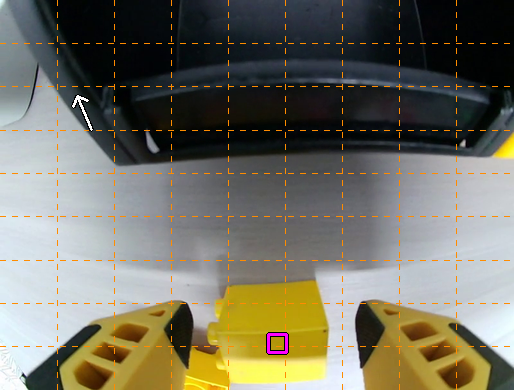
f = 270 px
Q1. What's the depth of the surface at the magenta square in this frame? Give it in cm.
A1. 7.6

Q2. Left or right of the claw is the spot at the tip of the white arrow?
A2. left

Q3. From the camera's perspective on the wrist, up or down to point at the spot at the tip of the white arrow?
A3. up

